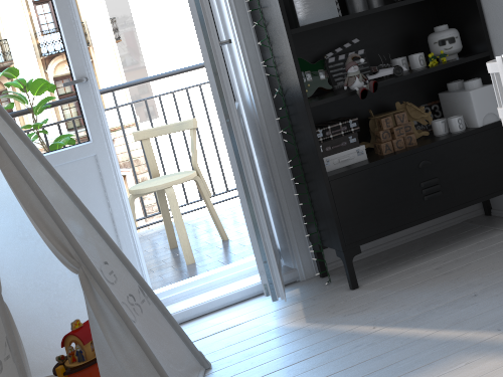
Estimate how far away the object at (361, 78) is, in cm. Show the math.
Opposite edges: (346, 57), (366, 96)
Physical span ~ 18.0 cm
Span in the image = sqrt((366 - 346)**2 + (96 - 57)**2) = 44 px
Focal length ~ 890 px
Depth = focal length * physical span / span in the image = 890 * 18.0 / 44 = 364.1 cm
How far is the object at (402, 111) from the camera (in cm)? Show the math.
Opposite edges: (369, 122), (432, 119)
Physical span ~ 28.0 cm
Span in the image = sqrt((432 - 369)**2 + (122 - 119)**2) = 63 px
Depth = focal length * physical span / span in the image = 890 * 28.0 / 63 = 395.6 cm
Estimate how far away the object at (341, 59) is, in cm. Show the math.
Opposite edges: (327, 74), (365, 54)
Physical span ~ 18.7 cm
Span in the image = sqrt((365 - 327)**2 + (74 - 54)**2) = 43 px
Depth = focal length * physical span / span in the image = 890 * 18.7 / 43 = 387.0 cm
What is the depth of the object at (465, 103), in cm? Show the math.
Opposite edges: (442, 109), (495, 97)
Physical span ~ 24.2 cm
Span in the image = sqrt((495 - 442)**2 + (109 - 97)**2) = 54 px
Depth = focal length * physical span / span in the image = 890 * 24.2 / 54 = 398.9 cm
